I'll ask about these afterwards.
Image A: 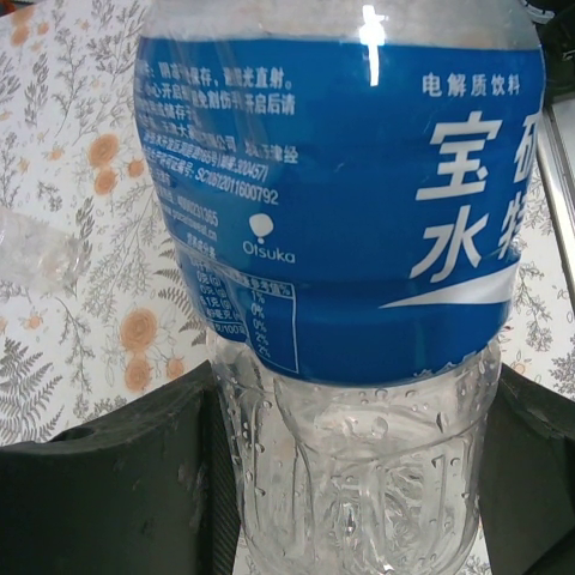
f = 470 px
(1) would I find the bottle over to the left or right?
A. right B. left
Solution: B. left
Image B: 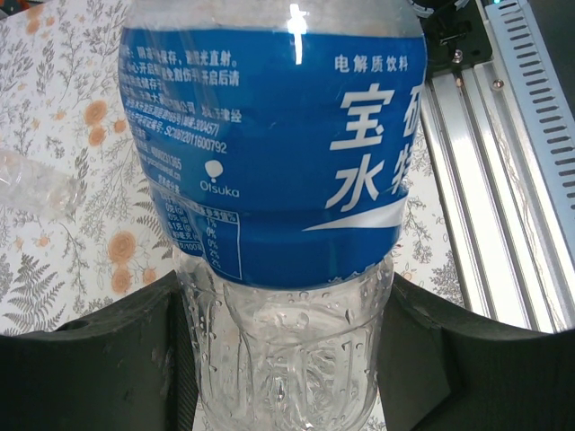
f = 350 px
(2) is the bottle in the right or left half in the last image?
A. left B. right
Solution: A. left
